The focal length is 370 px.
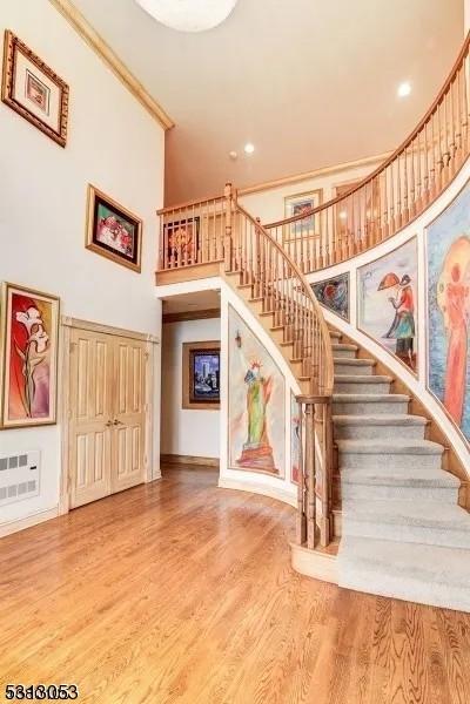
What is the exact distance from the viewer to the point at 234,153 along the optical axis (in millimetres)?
7168

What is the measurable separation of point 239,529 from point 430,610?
5.82 feet

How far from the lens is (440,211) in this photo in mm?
3719

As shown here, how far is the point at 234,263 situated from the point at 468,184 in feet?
9.70

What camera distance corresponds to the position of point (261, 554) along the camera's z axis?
3.11 metres

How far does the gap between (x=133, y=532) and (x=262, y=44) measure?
612 centimetres

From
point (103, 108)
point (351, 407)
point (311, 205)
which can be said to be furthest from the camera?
point (311, 205)

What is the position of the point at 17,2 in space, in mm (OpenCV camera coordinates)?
(-2279, -3655, 3906)

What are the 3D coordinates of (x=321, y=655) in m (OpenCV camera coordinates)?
(0.45, 1.57, 1.93)

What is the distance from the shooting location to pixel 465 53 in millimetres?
3379

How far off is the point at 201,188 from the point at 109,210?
13.2 feet

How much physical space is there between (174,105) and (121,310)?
3496 millimetres

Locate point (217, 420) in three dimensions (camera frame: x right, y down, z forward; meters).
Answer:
(-0.31, 1.25, 6.78)

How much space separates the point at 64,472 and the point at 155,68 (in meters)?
5.53

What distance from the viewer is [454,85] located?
3.73 metres

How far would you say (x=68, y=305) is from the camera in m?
4.36

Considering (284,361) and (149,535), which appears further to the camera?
(284,361)

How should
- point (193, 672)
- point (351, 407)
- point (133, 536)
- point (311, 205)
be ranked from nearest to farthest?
point (193, 672) < point (133, 536) < point (351, 407) < point (311, 205)

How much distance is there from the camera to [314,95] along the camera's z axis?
5797 mm

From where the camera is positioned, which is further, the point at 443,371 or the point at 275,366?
the point at 275,366

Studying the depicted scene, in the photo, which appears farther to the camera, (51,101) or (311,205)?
(311,205)

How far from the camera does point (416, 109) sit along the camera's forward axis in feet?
19.8

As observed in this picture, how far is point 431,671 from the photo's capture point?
1823 mm
